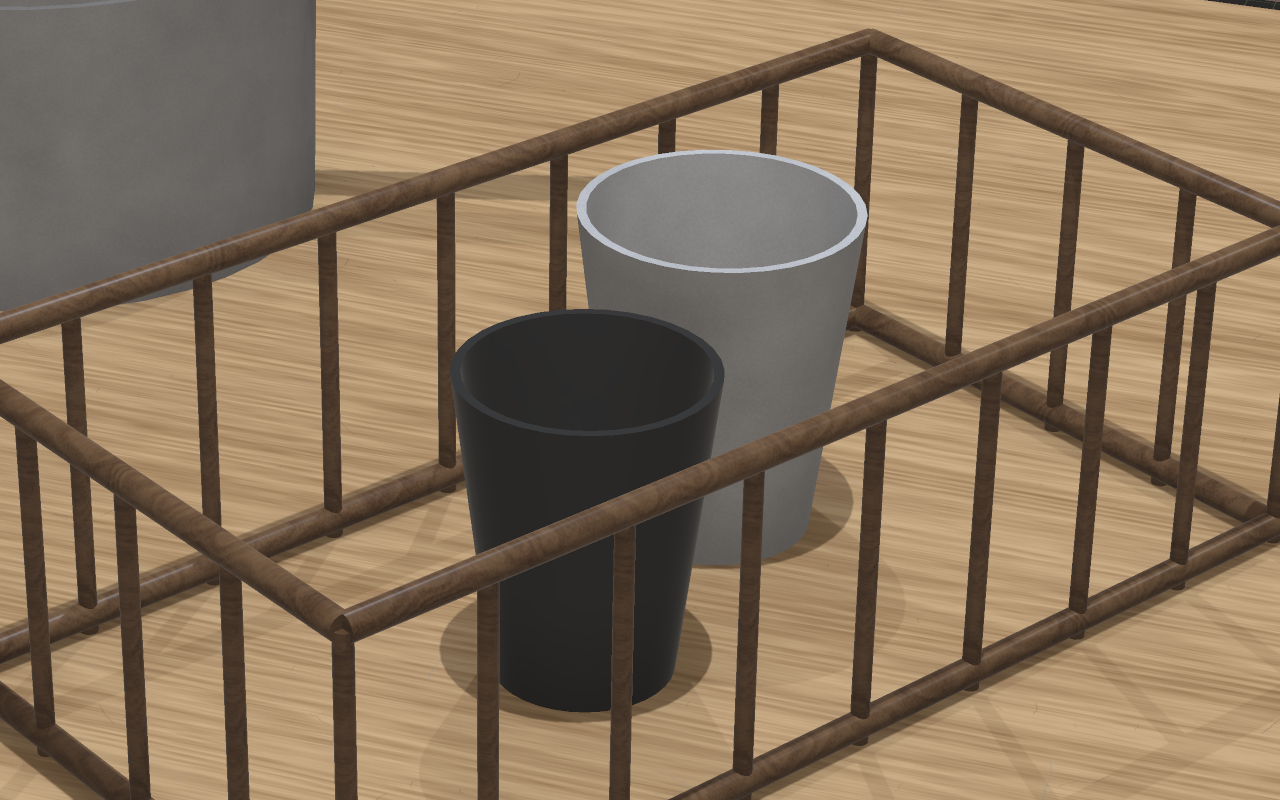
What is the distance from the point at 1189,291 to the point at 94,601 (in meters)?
0.34

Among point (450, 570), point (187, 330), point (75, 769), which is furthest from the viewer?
point (187, 330)

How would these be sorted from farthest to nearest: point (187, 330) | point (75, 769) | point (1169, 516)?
point (187, 330) > point (1169, 516) > point (75, 769)

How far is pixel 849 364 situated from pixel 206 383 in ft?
0.87

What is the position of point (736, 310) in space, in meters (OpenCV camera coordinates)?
(0.029, -0.027, 1.079)

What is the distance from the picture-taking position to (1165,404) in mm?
1170

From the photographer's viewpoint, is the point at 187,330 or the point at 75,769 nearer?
the point at 75,769

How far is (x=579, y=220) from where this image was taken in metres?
1.10

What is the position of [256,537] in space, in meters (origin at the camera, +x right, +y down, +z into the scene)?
(-0.119, 0.043, 1.124)

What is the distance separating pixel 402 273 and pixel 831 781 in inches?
13.85

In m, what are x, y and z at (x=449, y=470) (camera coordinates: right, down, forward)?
(-0.061, 0.023, 1.167)

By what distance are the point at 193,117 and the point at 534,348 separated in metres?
0.25

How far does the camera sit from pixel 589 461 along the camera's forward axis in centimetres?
100.6

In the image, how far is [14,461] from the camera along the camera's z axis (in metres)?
1.18

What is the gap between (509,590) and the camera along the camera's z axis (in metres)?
1.04

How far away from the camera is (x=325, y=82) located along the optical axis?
1.47m

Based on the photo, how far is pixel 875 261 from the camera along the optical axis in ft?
4.36

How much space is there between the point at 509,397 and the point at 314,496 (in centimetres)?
12.4

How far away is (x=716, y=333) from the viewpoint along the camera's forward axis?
1.08 metres

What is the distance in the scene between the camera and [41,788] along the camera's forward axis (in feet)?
3.34

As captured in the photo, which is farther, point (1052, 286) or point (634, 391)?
point (1052, 286)

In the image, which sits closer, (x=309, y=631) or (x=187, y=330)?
(x=309, y=631)

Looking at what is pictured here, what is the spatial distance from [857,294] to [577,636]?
0.884 feet
